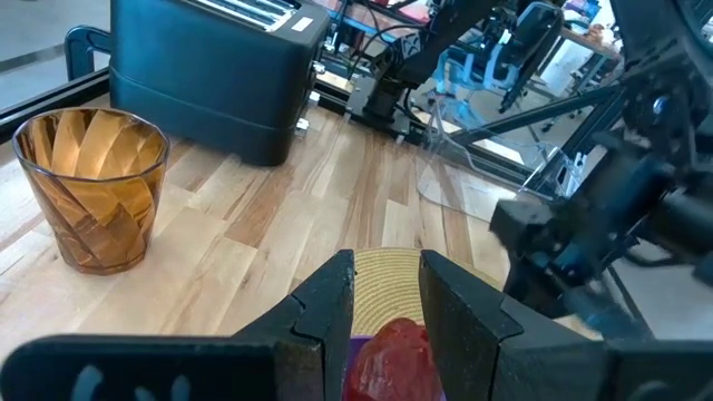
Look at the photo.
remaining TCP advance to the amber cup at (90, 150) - 192 mm
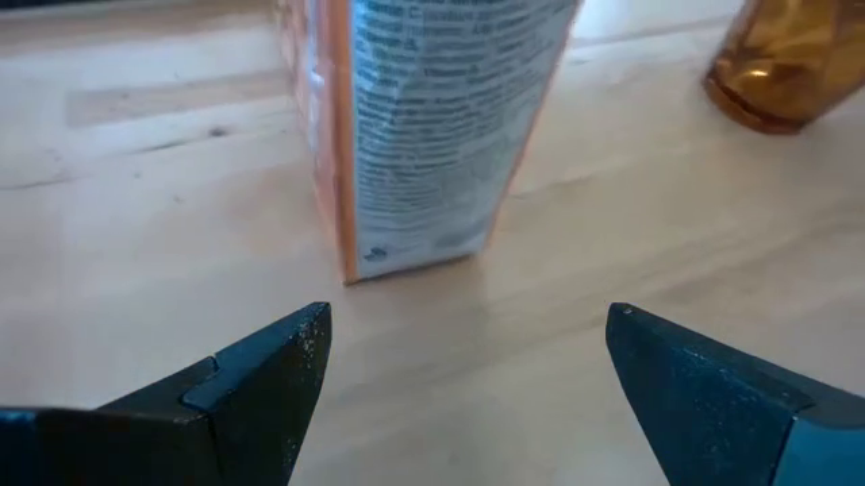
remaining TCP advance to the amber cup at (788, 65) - 133 mm
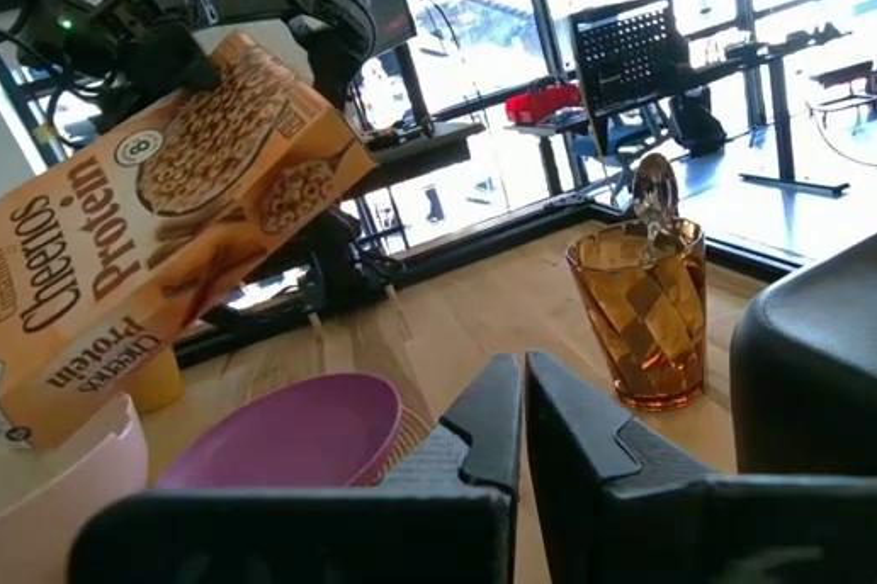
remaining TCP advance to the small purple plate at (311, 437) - 284 mm
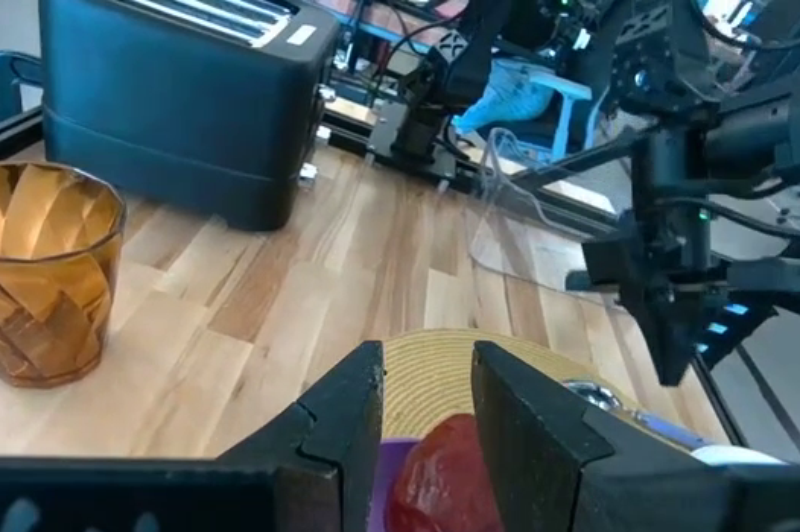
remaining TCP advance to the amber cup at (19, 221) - 190 mm
